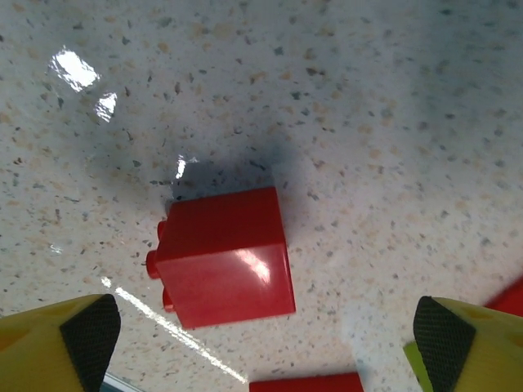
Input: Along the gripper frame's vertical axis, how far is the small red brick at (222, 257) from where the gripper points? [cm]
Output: 1.6 up
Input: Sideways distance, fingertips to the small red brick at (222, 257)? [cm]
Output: 1.2 to the left
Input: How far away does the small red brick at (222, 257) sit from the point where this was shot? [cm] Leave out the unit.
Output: 9.0
